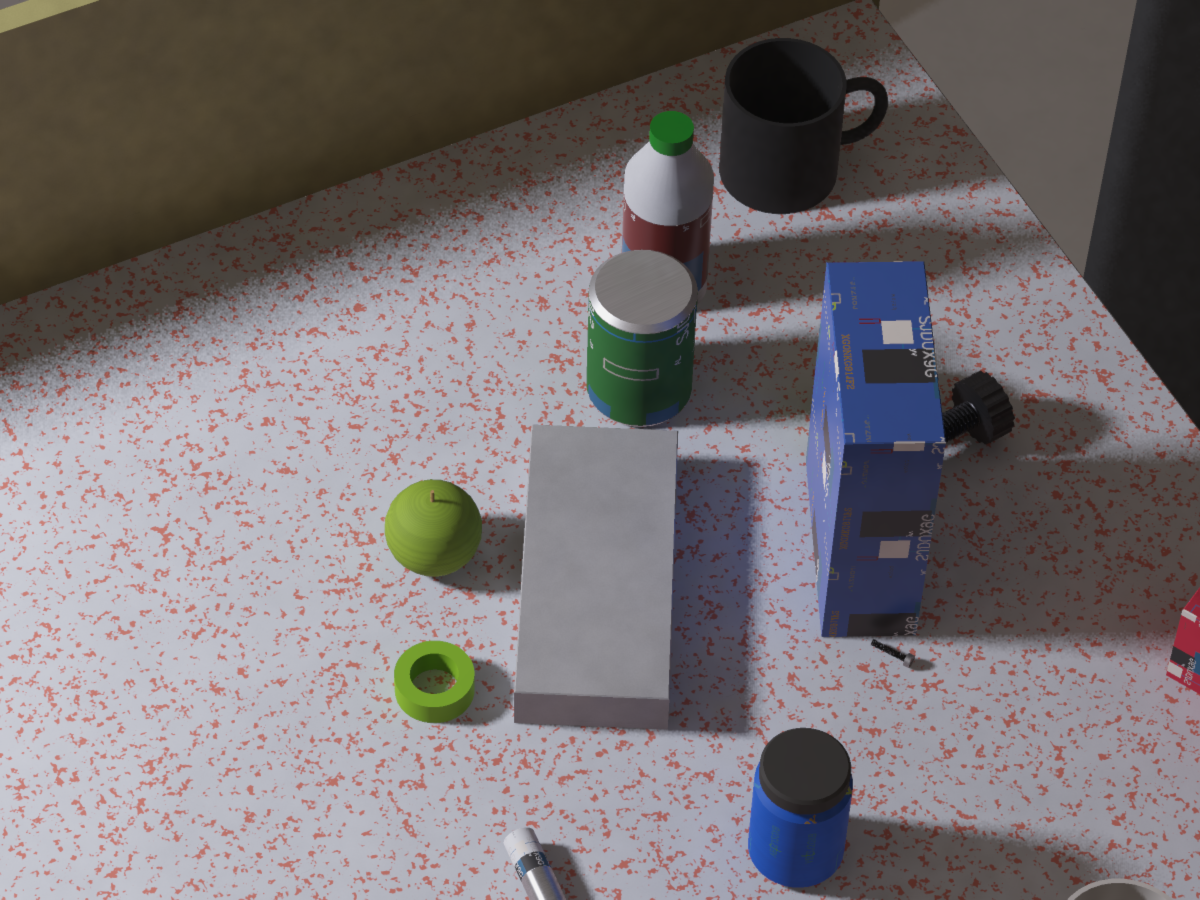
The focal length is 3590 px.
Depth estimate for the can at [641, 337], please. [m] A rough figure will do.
2.4 metres

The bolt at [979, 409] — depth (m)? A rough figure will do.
2.5 metres

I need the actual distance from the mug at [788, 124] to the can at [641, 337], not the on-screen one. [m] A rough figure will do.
0.2 metres

